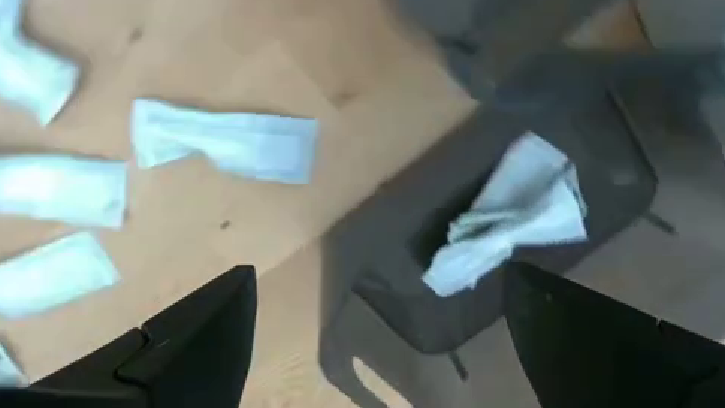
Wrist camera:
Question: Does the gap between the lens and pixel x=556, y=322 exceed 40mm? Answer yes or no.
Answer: yes

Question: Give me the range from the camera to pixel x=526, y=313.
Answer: roughly 97mm

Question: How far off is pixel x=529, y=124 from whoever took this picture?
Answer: roughly 259mm

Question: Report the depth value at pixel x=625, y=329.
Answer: roughly 74mm

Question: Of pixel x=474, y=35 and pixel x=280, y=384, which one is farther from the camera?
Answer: pixel x=280, y=384

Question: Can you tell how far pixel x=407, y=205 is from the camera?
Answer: roughly 266mm

